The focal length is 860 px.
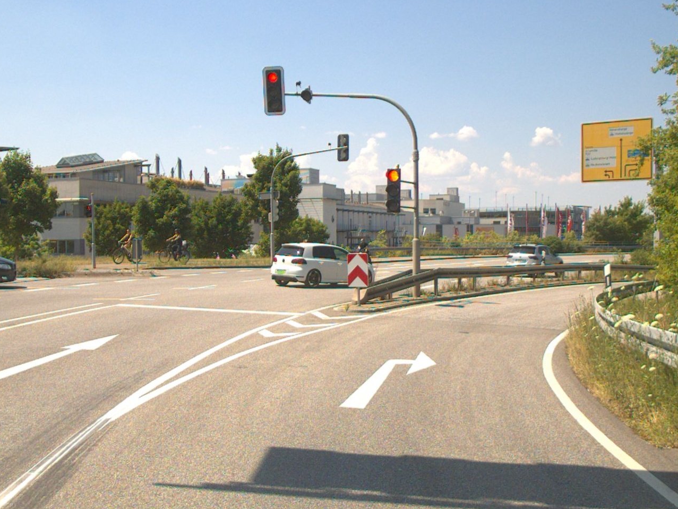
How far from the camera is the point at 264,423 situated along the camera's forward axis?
7.42m

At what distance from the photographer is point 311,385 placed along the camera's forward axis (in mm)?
9483

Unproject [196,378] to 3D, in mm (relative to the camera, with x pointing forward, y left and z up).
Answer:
(9566, 1603, -1330)

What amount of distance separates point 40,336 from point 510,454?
8.34 metres

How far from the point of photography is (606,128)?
52.6 m

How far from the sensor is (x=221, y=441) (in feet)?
21.8

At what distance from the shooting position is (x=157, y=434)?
6.82 metres

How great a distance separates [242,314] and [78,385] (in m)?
9.13

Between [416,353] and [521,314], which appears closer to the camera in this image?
[416,353]

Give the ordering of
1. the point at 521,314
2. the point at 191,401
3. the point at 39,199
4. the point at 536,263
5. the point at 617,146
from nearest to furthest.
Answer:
1. the point at 191,401
2. the point at 521,314
3. the point at 536,263
4. the point at 617,146
5. the point at 39,199

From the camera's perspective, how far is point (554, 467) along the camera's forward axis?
6393mm

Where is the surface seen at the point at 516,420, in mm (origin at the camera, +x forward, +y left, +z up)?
(7945, -1627, -1450)

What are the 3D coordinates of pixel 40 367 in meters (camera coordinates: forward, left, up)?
(9.91, 3.50, -1.26)

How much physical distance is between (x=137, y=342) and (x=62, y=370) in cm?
290

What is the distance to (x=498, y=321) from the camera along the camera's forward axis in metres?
18.5

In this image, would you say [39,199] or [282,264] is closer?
[282,264]

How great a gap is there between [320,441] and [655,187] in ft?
71.6

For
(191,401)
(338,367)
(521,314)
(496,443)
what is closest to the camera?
(496,443)

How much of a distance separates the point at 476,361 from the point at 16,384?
6241mm

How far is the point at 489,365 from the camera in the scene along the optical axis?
11723 millimetres

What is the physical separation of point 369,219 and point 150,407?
505 inches

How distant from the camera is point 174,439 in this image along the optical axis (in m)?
6.58
